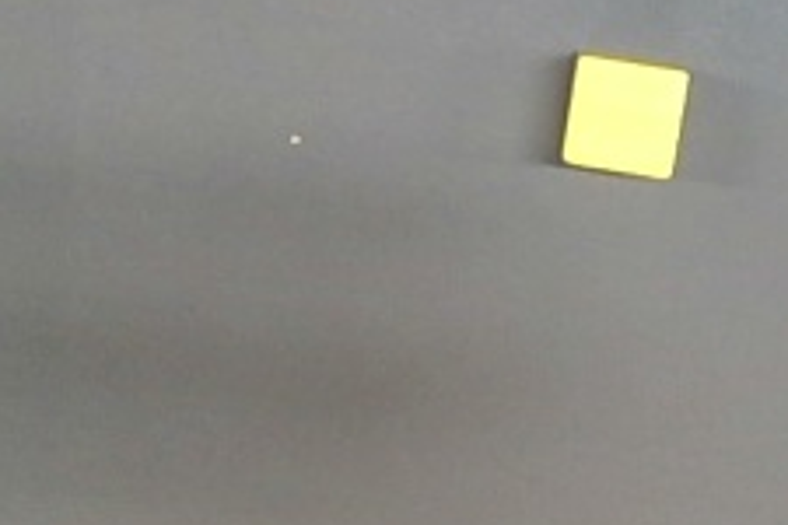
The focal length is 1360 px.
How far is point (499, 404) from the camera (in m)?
0.68
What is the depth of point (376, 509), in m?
0.68
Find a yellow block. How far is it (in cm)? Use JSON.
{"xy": [625, 117], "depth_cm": 61.1}
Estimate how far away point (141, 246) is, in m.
0.66
